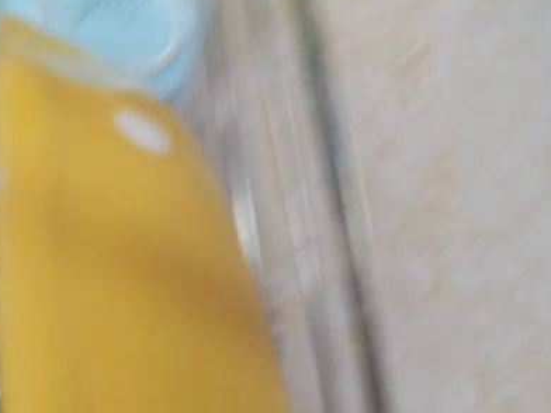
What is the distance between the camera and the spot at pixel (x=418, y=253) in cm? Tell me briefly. Approximately 42.2 cm.
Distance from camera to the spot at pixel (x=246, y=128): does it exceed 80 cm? no
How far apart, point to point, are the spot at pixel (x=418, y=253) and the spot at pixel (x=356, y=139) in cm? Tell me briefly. My estimate is 7.6 cm.
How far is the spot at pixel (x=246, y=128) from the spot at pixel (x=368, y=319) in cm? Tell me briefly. Somewhere around 12.4 cm.
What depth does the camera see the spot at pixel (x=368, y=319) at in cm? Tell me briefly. 39.4 cm.
